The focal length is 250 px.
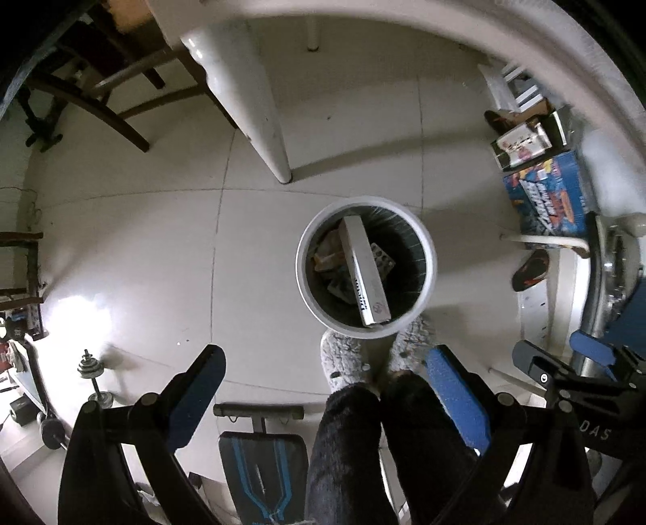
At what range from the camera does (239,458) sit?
0.584 m

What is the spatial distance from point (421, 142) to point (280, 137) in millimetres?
482

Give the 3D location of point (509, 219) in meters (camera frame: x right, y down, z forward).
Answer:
(0.639, -0.190, 0.669)

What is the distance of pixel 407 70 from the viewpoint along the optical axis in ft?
2.066

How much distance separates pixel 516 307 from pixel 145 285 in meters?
1.277

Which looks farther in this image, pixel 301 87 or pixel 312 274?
pixel 301 87

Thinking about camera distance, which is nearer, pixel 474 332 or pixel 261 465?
pixel 261 465

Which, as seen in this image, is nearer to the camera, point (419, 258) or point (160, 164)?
point (419, 258)

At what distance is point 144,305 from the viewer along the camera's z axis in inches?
25.99

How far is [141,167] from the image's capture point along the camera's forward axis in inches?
24.96

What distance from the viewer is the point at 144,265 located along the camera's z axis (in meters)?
0.653

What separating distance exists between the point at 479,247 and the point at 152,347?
1127 millimetres

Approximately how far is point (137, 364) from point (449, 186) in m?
1.230

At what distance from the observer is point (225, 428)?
684mm

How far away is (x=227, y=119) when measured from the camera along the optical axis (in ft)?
2.085

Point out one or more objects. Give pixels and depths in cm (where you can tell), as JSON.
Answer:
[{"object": "white table leg", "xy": [250, 109], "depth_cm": 25.5}, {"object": "round white trash bin", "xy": [431, 279], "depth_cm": 40.5}, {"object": "bench", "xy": [263, 460], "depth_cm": 58.7}, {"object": "long white toothpaste box", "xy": [363, 271], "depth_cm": 42.1}, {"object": "silver blister pack", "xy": [382, 259]}]

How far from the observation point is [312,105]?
2.086 ft

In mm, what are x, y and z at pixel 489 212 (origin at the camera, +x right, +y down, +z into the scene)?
(537, -202, 666)
